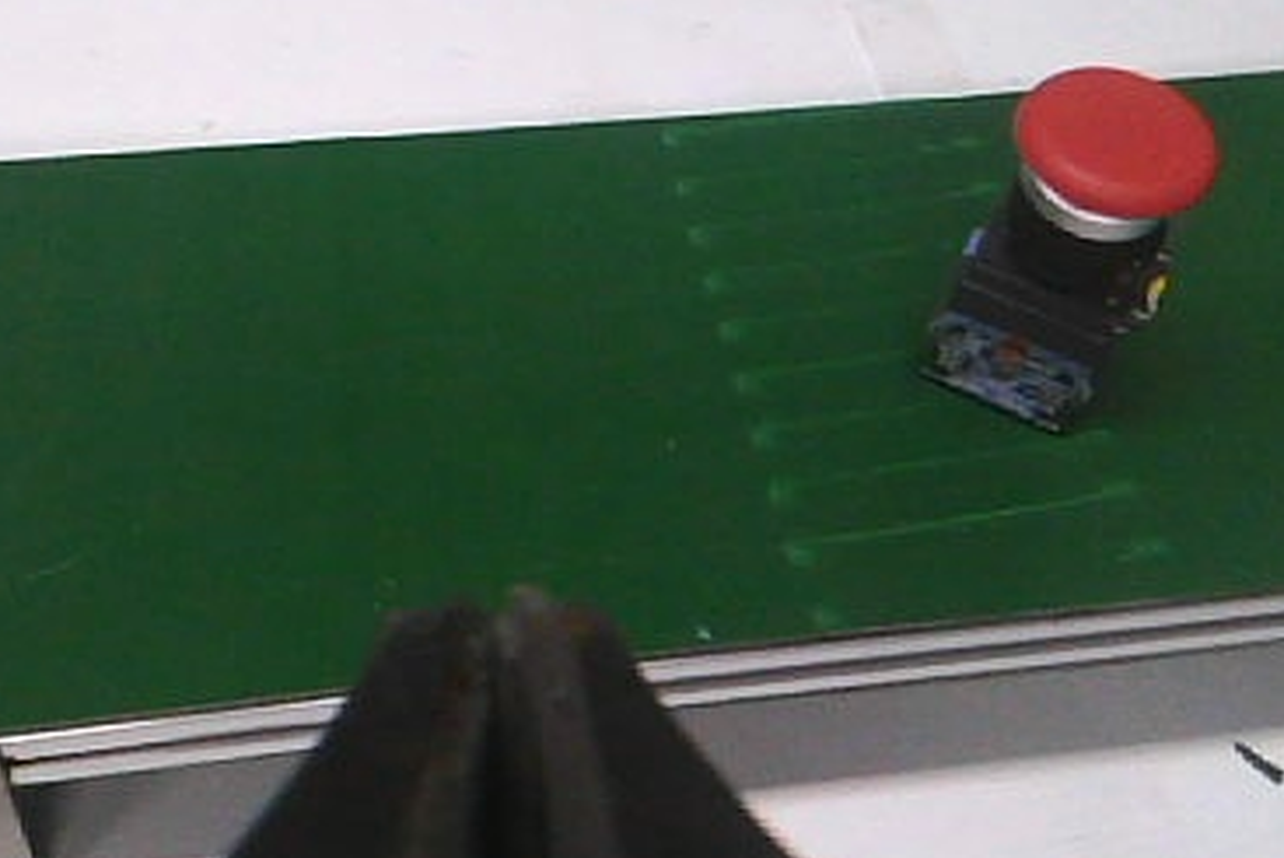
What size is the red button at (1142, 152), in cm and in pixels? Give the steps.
True size ≈ 3.8 cm
Opposite edges: (1020, 111), (1216, 177)
Size in pixels = sqrt((1216 - 1020)^2 + (177 - 111)^2) = 207 px
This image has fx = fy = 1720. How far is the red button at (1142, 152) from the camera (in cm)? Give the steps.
Distance from the camera = focal length * true size / size in pixels = 1720 * 3.8 / 207 = 31.6 cm
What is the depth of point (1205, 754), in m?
0.411
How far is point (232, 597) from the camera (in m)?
0.343
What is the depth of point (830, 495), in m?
0.366
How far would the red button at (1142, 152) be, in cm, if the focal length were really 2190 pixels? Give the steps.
Distance from the camera = focal length * true size / size in pixels = 2190 * 3.8 / 207 = 40.2 cm
